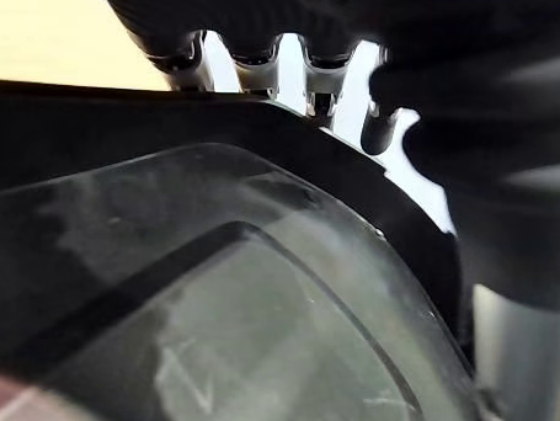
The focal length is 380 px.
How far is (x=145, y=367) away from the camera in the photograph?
88 mm

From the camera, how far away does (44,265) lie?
95 mm

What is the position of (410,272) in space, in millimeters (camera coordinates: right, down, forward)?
(54, 26, 158)

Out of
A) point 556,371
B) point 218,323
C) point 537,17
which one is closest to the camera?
point 537,17

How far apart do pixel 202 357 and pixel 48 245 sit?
0.158 ft

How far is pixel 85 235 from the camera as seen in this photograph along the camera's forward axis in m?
0.104

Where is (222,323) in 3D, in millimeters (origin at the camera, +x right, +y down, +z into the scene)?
(-16, 31, 104)

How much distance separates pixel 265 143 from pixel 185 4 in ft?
0.245

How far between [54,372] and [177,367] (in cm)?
2.6

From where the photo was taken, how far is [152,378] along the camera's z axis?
8.8 centimetres

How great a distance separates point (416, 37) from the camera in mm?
54

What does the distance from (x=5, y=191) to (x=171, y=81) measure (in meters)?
0.059

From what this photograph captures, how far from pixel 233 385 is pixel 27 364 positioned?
0.045 metres

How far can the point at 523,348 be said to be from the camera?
0.066m

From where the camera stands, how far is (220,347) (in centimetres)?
10.0

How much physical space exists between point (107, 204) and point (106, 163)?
13 mm

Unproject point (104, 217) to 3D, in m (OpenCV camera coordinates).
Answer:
(-0.049, 0.002, 0.109)

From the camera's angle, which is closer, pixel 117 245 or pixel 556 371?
pixel 556 371

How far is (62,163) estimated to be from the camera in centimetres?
10.5

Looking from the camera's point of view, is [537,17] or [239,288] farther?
[239,288]

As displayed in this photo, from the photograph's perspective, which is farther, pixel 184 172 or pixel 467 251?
pixel 184 172

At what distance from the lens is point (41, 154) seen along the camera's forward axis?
0.099 metres

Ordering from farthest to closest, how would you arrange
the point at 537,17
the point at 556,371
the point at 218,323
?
the point at 218,323, the point at 556,371, the point at 537,17
